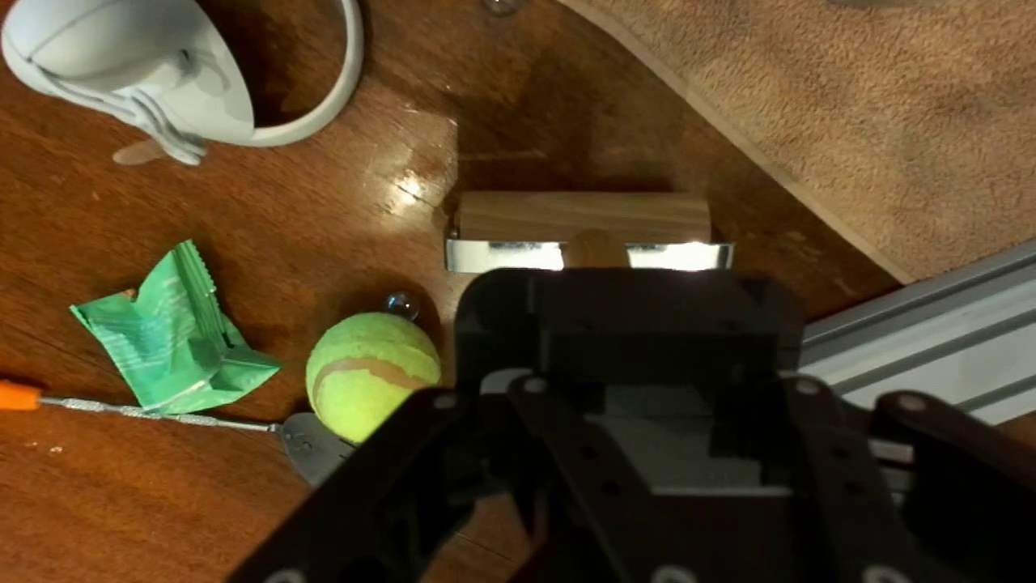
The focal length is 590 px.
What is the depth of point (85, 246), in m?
0.289
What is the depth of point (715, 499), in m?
0.095
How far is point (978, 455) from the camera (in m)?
0.102
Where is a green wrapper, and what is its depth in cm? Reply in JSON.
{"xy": [178, 336], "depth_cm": 26.7}
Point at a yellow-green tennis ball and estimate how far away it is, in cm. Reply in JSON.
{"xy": [367, 372], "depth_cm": 26.3}
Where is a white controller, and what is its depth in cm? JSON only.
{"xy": [153, 73], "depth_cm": 19.5}
